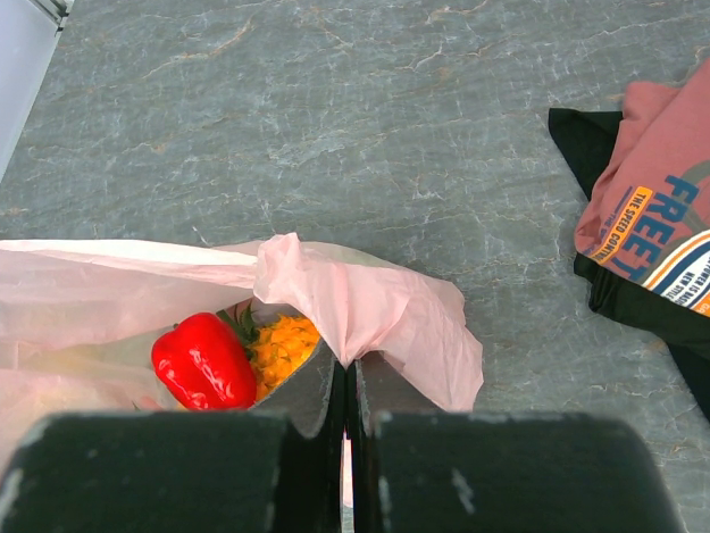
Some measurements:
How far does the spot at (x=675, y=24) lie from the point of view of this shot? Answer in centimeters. About 48.4 cm.
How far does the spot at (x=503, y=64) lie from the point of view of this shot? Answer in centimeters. About 51.9 cm.
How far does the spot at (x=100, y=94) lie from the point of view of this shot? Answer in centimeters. About 65.7 cm.
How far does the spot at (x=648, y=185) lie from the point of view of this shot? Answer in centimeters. About 37.7 cm.
